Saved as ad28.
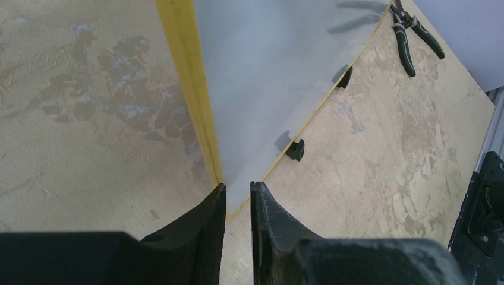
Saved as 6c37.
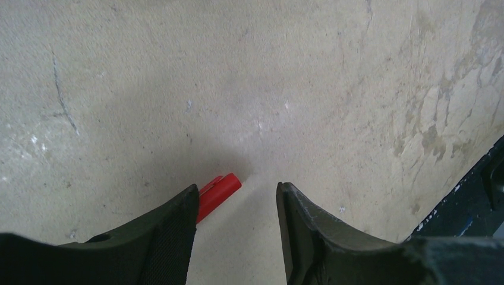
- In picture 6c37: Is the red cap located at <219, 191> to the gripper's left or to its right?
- Left
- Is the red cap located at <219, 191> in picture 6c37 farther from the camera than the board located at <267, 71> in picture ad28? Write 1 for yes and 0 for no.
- 0
